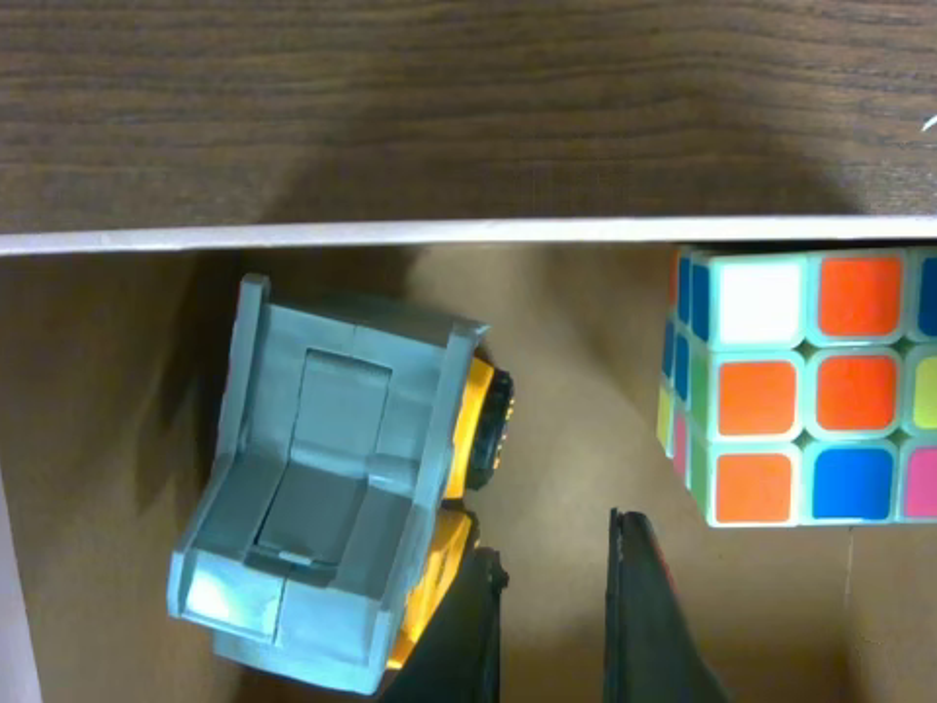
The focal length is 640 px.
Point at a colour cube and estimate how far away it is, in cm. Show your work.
Pixel: (832, 348)
Opposite edges: (832, 250), (835, 522)
Size in the image = √((835 - 832)² + (522 - 250)²) = 272 px
Actual size ≈ 5.7 cm
Distance = focal length × actual size / size in the image = 640 × 5.7 / 272 = 13.4 cm
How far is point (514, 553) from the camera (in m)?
0.20
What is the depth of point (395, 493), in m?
0.13
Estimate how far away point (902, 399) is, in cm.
12.8
